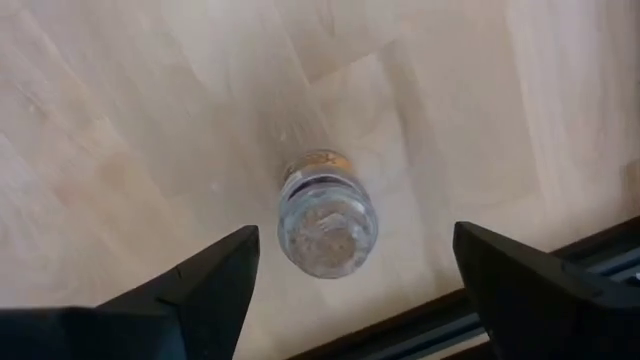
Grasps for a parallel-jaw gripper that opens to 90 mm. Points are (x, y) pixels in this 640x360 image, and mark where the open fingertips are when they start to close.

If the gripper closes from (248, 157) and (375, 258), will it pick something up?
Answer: Yes

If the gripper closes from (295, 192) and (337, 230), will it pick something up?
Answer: No

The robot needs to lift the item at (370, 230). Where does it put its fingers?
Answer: [[256, 219], [388, 192]]

